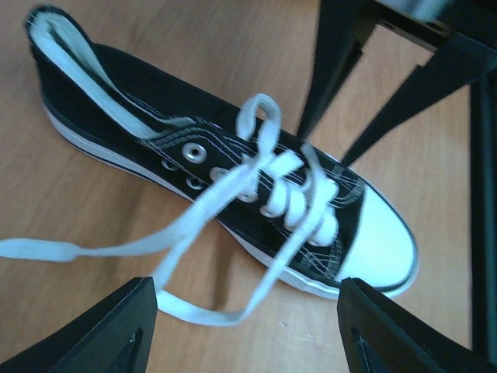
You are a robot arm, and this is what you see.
Still short of the white toe cap after the jaws advance 4 cm straight ahead? Return a boolean.
True
Does the shoe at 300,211 sit on the left-hand side of the gripper in this picture? Return a boolean.
False
Compute the distance along the gripper's forward axis from the finger tips to the shoe. (Unit: centimetres) Roughly is fine. Digits only.
7
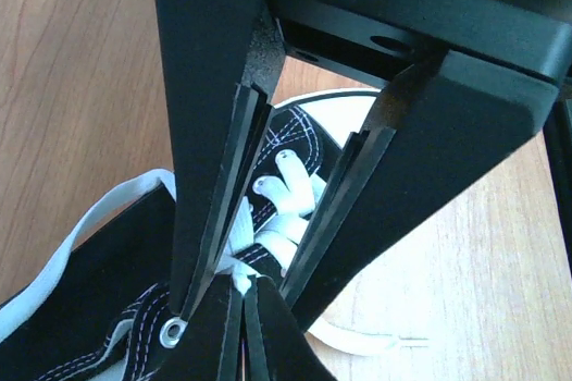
Still short of the shoe at 86,334 after the jaws advance 2 cm straight ahead? Return a boolean.
True
Does the shoe at 86,334 sit on the left-hand side of the gripper in this picture? Return a boolean.
True
